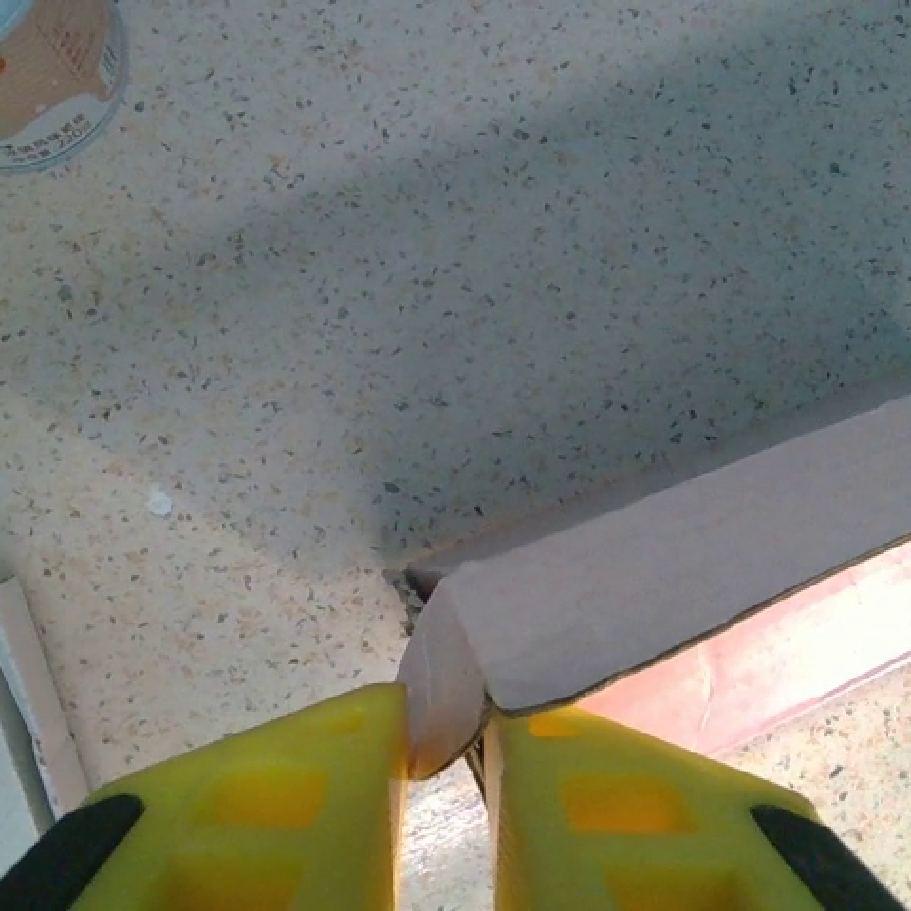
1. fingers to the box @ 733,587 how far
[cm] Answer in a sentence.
Distance from the claw tips to the box @ 733,587 is estimated at 3.9 cm.
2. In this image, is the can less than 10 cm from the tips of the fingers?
no
